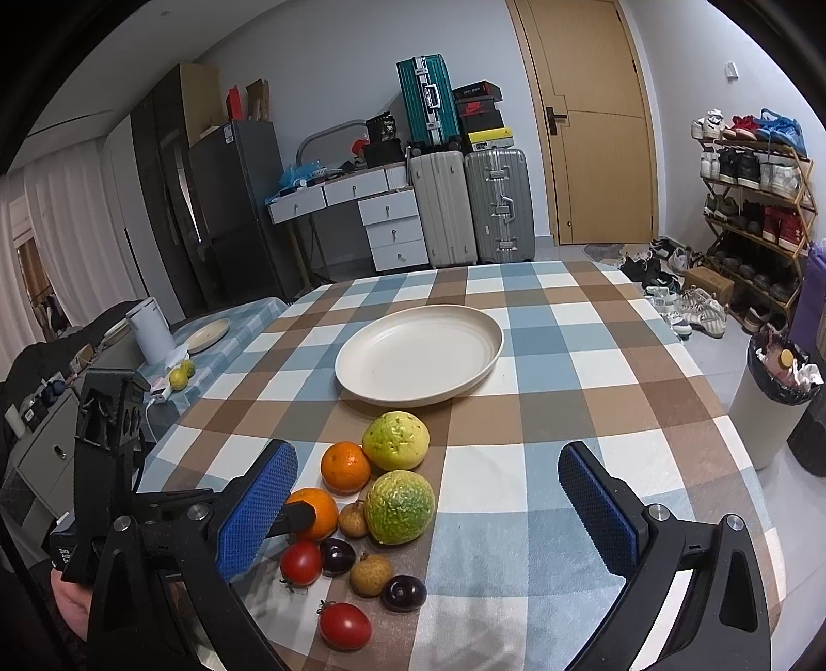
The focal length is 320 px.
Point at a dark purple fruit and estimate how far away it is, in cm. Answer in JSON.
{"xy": [406, 592], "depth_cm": 14.5}
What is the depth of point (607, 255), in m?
1.82
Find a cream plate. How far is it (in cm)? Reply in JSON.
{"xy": [426, 355], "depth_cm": 38.4}
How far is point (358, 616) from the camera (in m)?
0.14
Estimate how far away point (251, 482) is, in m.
0.08
